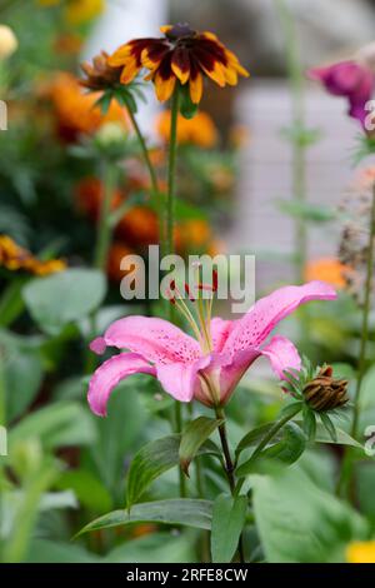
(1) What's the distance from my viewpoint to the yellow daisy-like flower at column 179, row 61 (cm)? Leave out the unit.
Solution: 110.4
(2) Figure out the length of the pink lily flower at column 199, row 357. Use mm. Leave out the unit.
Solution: 163
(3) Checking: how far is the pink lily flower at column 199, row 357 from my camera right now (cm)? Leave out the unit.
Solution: 105.4
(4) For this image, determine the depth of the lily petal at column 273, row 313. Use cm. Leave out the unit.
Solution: 102.4
